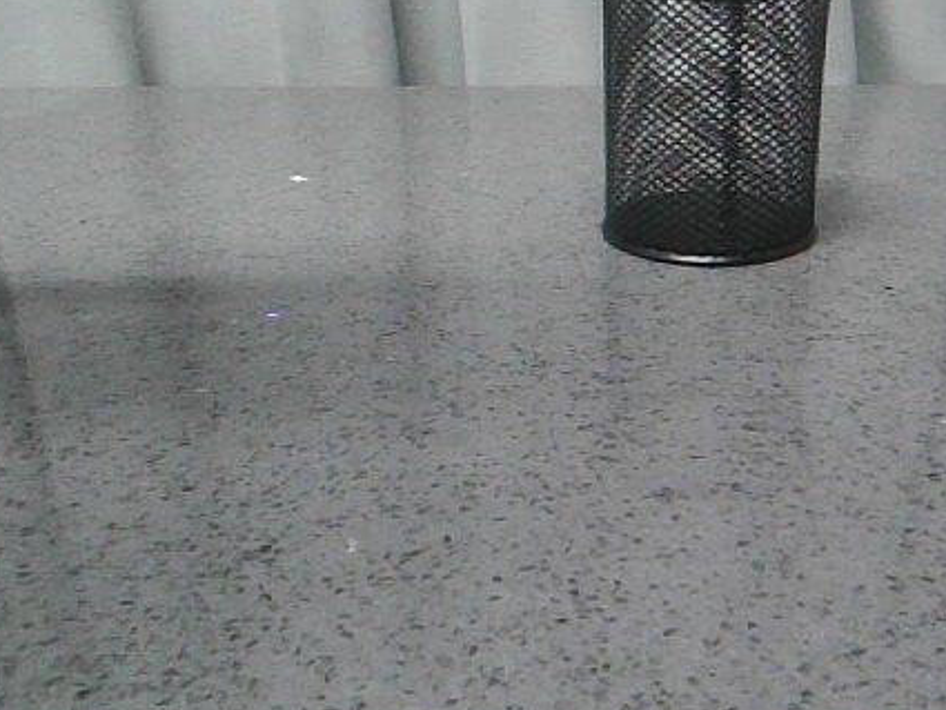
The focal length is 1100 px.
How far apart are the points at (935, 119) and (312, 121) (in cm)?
40.1
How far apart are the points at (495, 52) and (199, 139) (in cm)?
21.5
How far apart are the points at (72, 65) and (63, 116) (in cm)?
3.1
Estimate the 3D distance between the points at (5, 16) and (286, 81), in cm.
16.4
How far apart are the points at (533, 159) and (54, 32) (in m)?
0.295
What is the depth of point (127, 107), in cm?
67.9
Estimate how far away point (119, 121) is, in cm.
68.0
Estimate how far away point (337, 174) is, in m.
0.687
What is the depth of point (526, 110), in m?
0.679
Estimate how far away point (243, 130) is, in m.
0.720
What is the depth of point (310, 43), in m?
0.662
